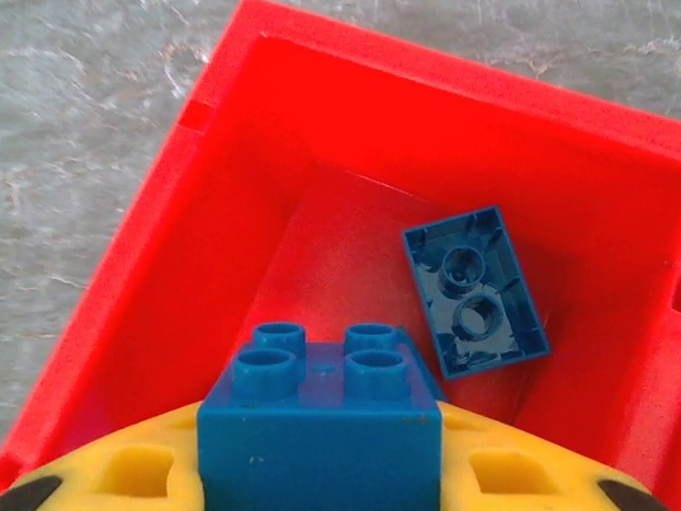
What distance separates the spot at <477, 141> from the camera? Give it in centimetres. No need to be exact.
about 12 cm
Who's farther from the camera here, the blue brick at <320, 425> or the spot at <597, 329>?
the spot at <597, 329>
How much is the distance from the blue brick at <320, 425> to the spot at <597, 329>? Give it in centimetres. No need to be exact.
about 9 cm
